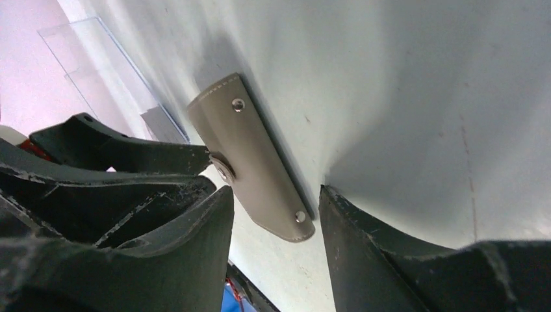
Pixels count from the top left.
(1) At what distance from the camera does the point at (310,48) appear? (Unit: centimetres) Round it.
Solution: Roughly 11 cm.
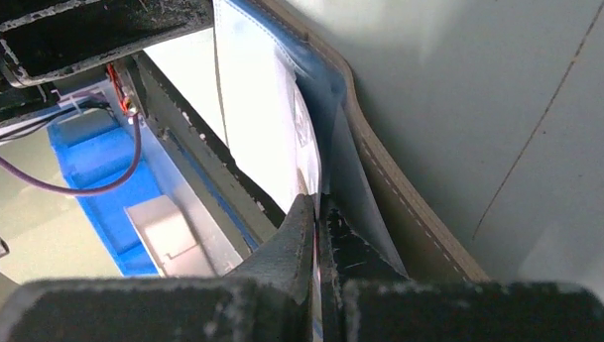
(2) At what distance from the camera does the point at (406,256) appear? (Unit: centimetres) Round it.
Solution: Roughly 13 cm.
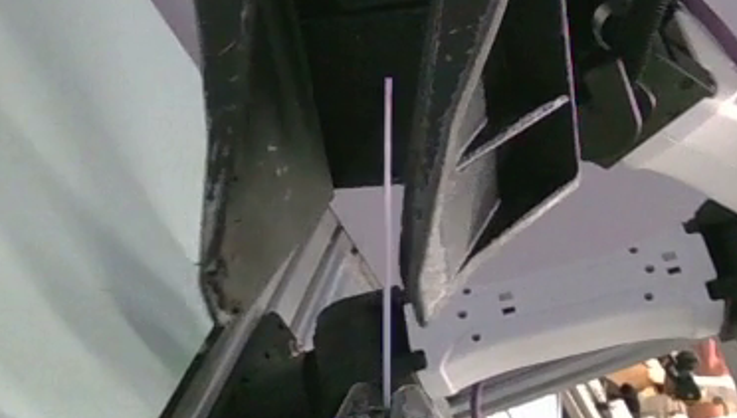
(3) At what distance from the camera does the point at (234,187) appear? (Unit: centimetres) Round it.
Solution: Roughly 20 cm.
